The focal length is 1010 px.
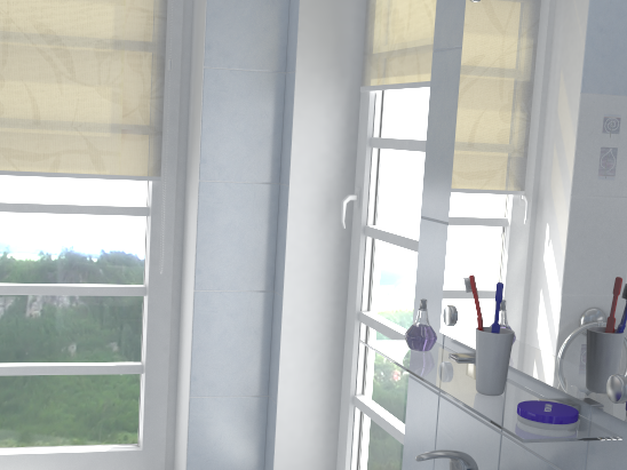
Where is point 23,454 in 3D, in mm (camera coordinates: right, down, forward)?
(-915, 693, 3139)

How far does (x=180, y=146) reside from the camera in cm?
320

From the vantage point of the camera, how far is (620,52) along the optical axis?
145 cm

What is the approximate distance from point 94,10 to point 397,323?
1305mm

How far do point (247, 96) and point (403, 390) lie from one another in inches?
39.2

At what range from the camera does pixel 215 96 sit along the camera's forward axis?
3.01 m

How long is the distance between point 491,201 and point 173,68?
161 cm

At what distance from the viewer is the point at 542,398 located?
1.56 m

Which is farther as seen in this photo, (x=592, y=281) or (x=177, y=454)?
(x=177, y=454)

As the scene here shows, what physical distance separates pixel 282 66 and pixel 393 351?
4.71 feet

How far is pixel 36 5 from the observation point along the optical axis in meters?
2.99

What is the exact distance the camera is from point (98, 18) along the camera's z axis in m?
3.05

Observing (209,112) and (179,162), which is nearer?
(209,112)

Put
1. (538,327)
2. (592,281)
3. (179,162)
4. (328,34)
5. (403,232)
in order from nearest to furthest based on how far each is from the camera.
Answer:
(592,281) → (538,327) → (403,232) → (328,34) → (179,162)

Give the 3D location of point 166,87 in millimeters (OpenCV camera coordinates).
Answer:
(-457, -458, 3149)

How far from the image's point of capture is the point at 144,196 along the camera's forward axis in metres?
3.18

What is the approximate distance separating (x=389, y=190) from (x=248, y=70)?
0.59 metres

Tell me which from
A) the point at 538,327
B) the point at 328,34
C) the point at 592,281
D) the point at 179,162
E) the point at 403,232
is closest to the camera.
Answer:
the point at 592,281

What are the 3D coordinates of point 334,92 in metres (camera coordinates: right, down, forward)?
(0.06, -0.42, 3.02)

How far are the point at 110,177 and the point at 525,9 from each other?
172 cm

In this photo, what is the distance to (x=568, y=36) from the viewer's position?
5.17 ft

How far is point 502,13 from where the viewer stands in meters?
1.78

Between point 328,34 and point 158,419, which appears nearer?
point 328,34
